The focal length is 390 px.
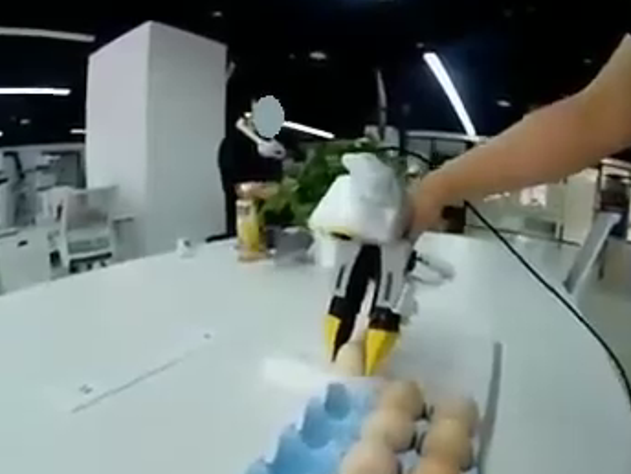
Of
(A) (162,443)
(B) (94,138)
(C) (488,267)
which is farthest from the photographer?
(B) (94,138)

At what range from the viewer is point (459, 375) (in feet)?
1.372

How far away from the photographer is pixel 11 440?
0.781 ft

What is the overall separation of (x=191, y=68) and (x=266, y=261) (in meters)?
2.823

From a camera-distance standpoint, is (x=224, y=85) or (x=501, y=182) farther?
(x=224, y=85)

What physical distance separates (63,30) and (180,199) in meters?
2.165

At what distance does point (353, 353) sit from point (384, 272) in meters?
0.086

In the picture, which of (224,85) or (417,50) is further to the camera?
(417,50)

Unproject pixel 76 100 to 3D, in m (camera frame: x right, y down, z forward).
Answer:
(-3.032, -1.996, 4.247)

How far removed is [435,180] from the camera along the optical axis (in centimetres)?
38.8

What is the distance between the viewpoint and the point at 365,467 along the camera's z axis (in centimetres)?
20.5

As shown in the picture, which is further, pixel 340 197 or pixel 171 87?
pixel 171 87

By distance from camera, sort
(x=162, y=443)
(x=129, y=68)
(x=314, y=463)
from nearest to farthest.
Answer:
(x=314, y=463) < (x=162, y=443) < (x=129, y=68)

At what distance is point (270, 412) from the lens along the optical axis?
33.5 cm

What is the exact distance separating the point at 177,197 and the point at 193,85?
1043 millimetres

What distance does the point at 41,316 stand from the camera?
22.13 inches

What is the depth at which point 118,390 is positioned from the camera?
1.161 ft

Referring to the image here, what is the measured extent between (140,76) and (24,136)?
10.133 ft

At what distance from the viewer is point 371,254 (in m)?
0.403

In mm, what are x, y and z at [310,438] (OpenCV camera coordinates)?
(-1, 150, 266)

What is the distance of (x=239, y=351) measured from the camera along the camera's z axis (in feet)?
1.545

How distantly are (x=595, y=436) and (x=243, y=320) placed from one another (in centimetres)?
51.2

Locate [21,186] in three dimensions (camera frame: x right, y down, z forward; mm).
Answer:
(-2411, -569, 2578)
